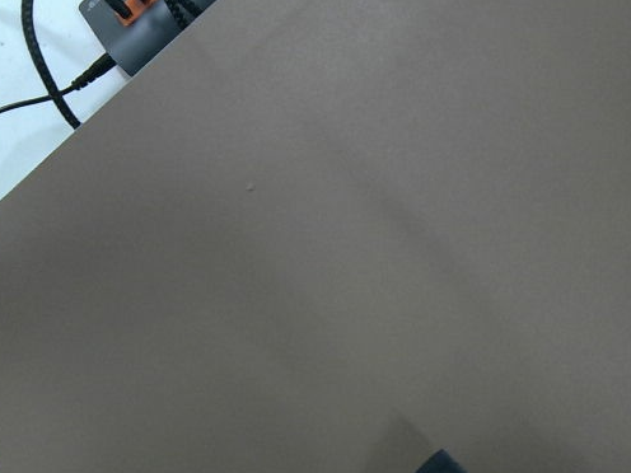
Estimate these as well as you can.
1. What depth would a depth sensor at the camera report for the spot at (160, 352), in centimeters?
27.2 centimeters.
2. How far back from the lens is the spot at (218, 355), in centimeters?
It's roughly 26.8 centimeters from the lens.
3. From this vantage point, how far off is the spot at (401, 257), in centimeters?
Maybe 26.2 centimeters.
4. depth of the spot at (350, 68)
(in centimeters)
Looks like 27.0 centimeters.
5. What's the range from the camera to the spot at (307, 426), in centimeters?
About 25.7 centimeters.
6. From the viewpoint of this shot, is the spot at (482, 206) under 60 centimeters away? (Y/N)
Y.
